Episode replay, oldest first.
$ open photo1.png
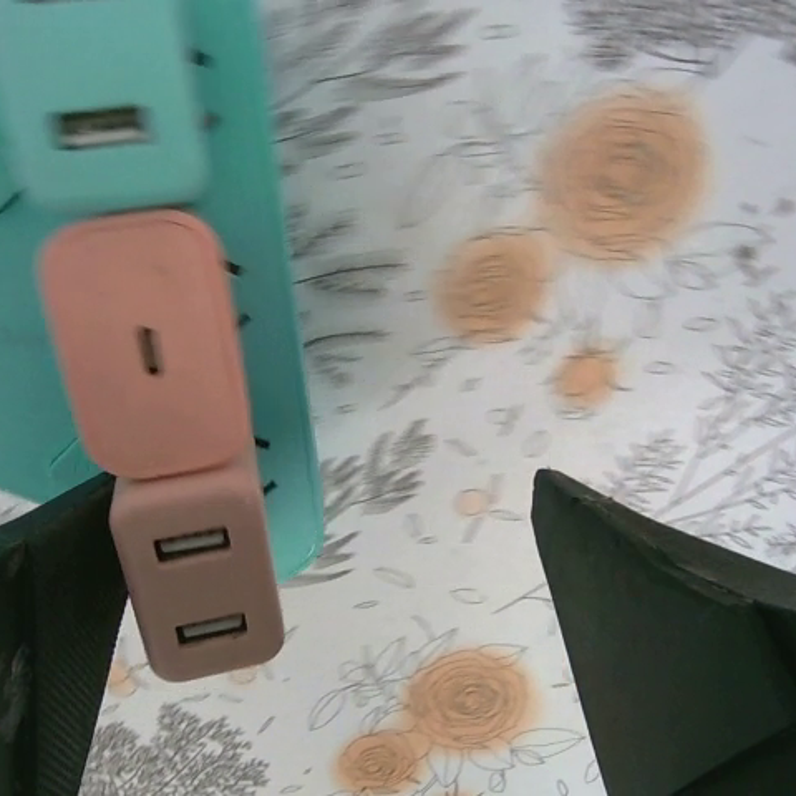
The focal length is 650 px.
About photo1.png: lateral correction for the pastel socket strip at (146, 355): left
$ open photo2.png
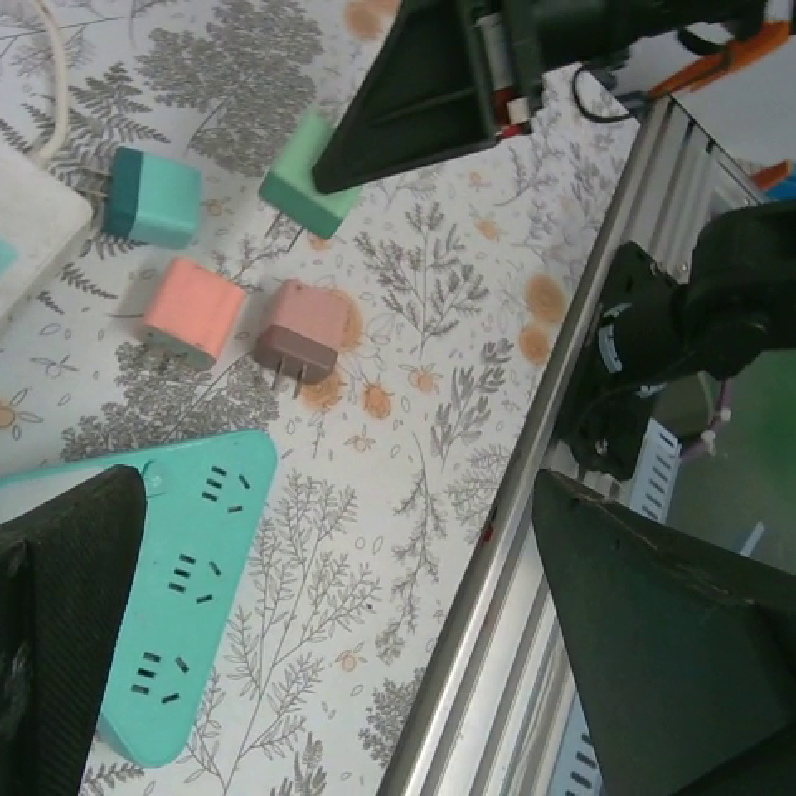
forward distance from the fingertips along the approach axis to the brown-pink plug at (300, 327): 17.1 cm
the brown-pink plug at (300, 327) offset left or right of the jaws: left: 1.9 cm
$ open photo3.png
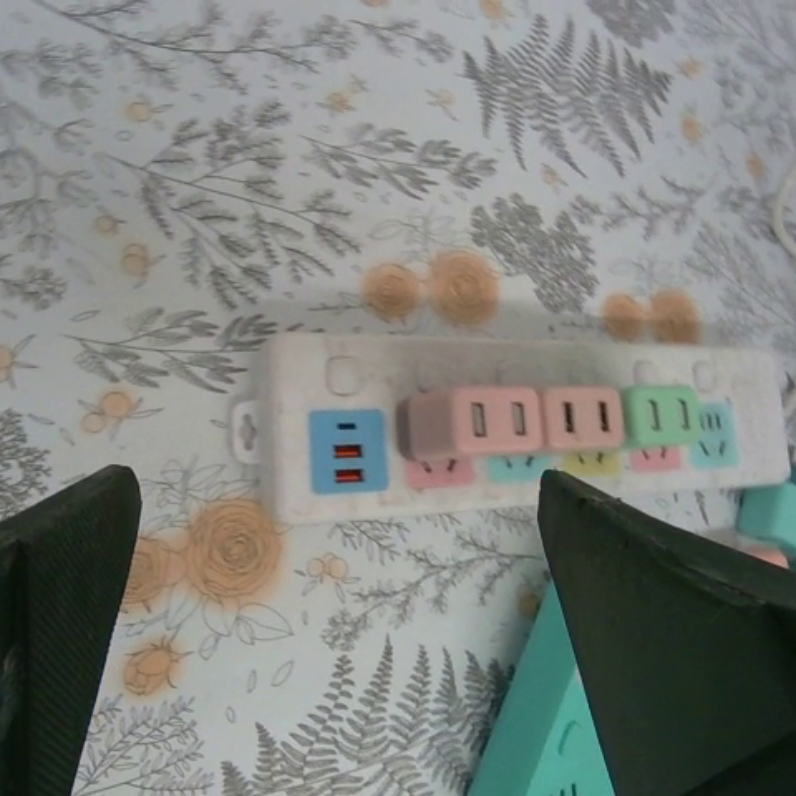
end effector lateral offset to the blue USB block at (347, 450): right: 0.5 cm
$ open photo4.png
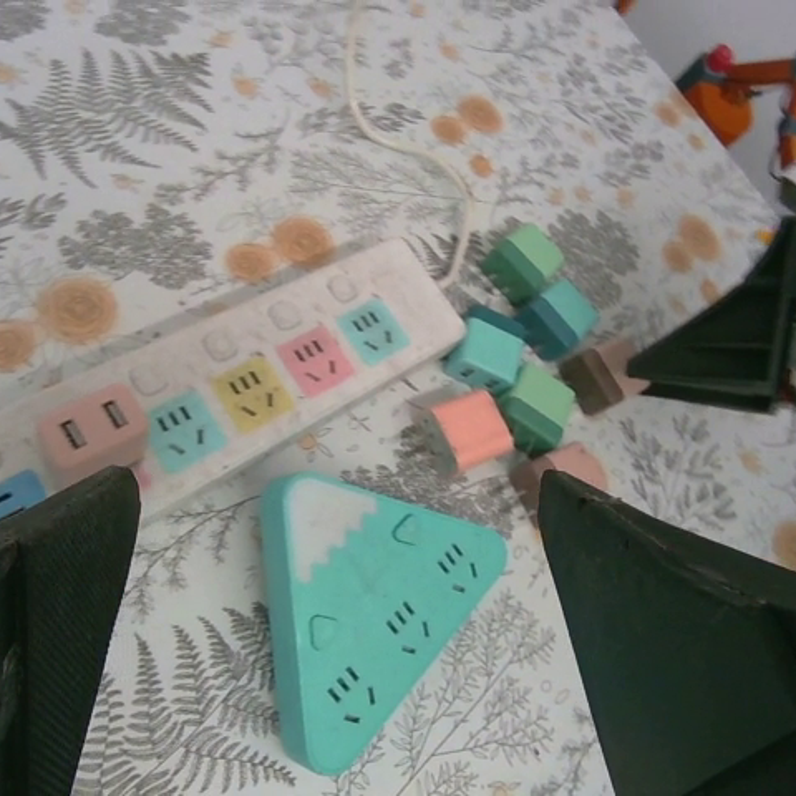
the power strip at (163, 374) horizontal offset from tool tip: left: 8.7 cm
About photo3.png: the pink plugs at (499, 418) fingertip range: 11.2 cm
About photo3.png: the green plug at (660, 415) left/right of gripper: right
